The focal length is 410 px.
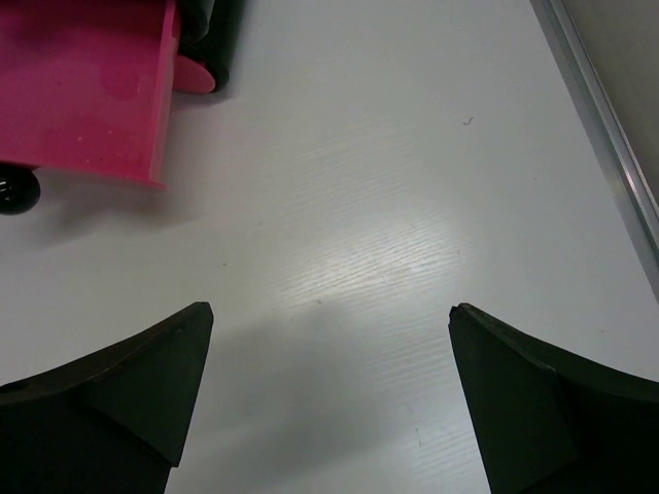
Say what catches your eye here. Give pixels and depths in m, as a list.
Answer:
- metal rail [608,124]: 0.345 m

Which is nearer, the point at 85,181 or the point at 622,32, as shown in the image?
the point at 85,181

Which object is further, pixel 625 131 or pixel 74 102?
pixel 625 131

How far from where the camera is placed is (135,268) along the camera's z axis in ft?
0.989

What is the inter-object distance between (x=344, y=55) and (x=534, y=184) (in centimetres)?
18.8

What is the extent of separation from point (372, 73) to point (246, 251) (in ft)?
0.583

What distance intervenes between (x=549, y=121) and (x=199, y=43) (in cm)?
27.8

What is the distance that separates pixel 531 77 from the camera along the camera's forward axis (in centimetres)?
33.8

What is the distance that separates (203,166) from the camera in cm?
31.5

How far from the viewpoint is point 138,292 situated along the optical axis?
29.9 cm

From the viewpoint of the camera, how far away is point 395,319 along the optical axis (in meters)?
0.305

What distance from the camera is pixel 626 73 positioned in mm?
348

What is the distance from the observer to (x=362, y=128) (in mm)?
325

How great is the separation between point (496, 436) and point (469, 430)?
21.2cm

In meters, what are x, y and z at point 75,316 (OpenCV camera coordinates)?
(-0.192, 0.047, 0.294)

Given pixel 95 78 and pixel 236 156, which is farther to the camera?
pixel 236 156

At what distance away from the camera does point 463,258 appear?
0.313 m

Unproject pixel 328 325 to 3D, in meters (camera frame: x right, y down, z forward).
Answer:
(-0.006, 0.055, 0.302)
